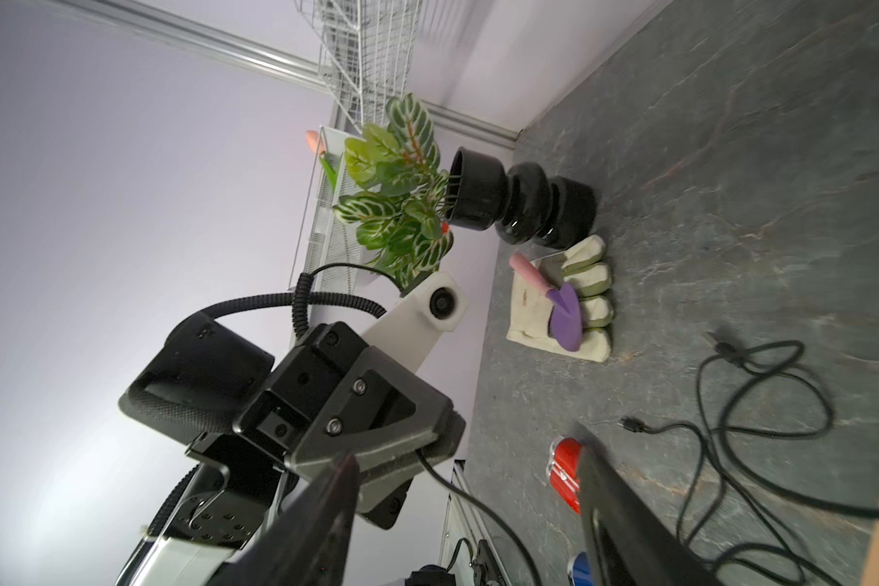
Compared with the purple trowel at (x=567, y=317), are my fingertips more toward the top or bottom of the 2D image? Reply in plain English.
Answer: The fingertips are nearer the bottom of the 2D image than the purple trowel at (x=567, y=317).
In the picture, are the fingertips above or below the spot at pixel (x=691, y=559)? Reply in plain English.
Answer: In the picture, the fingertips are above the spot at pixel (x=691, y=559).
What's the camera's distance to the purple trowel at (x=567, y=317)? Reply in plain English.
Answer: The depth of the purple trowel at (x=567, y=317) is 42.1 cm.
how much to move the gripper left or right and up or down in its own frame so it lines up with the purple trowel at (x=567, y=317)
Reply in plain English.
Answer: The sideways and vertical offset from the gripper's axis to the purple trowel at (x=567, y=317) is 12.9 cm to the right and 13.6 cm down.
